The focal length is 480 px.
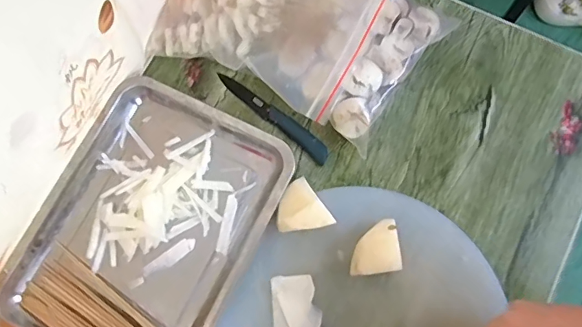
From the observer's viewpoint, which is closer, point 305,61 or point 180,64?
point 305,61

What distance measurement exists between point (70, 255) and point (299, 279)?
0.958 feet

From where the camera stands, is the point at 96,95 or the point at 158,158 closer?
the point at 96,95

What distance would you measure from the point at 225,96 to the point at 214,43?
72mm

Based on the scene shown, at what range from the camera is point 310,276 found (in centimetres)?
58.1

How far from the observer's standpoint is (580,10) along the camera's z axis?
1.38 meters

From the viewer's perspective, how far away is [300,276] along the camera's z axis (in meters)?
0.58

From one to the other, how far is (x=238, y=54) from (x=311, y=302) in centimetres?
32.2

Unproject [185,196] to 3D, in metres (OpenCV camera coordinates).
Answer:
(-0.134, 0.042, 0.606)

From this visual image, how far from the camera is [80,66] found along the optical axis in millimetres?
488

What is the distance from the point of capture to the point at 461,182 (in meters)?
0.62

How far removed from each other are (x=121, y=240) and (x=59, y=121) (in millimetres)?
175

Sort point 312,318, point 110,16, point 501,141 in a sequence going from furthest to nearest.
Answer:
point 501,141 → point 312,318 → point 110,16

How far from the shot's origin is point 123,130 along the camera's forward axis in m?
0.64

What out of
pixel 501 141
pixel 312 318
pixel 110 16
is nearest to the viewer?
pixel 110 16

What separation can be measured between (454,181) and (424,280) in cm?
13.4

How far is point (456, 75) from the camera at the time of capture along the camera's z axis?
2.137 ft

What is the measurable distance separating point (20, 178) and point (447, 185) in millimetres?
487

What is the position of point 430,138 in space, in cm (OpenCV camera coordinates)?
(18.4, -3.3, 62.9)

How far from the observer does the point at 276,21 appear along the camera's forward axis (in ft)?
1.94

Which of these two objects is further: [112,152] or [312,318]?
[112,152]

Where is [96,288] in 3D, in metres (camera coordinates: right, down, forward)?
(-0.240, 0.155, 0.590)

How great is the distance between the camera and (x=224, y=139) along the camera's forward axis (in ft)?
2.06
